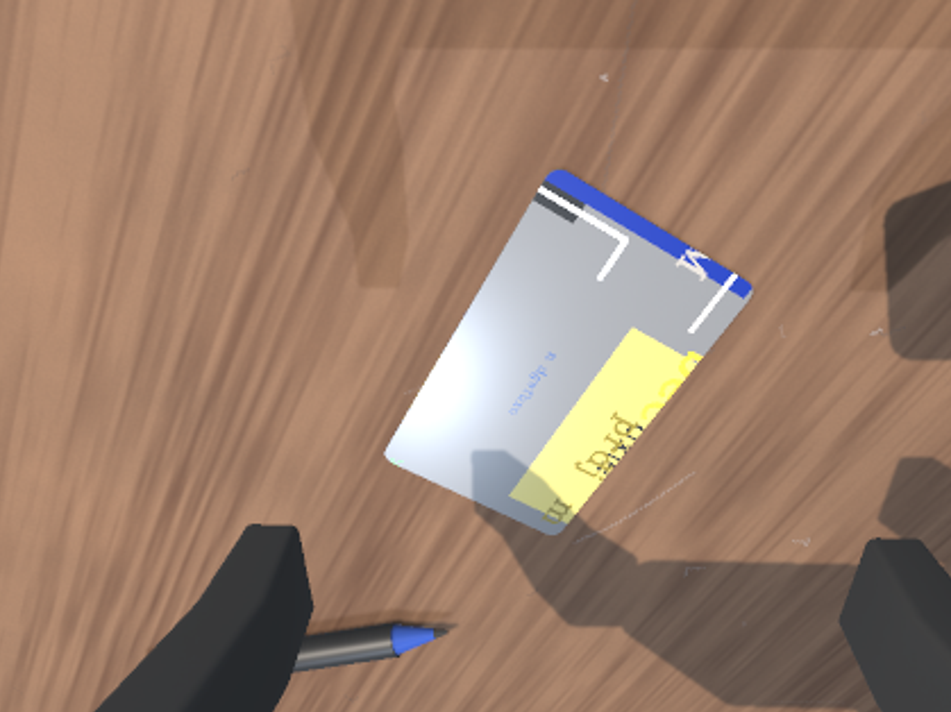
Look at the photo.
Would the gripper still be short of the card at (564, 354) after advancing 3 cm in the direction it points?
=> yes
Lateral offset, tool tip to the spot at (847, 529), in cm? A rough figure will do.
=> 8 cm to the right.
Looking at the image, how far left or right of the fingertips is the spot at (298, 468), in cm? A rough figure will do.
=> Roughly 7 cm to the left for the spot at (298, 468).
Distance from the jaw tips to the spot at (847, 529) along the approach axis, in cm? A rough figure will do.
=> Close to 7 cm.
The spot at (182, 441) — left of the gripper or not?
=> yes
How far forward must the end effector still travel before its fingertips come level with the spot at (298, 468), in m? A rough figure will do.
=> Around 0.06 m to go.
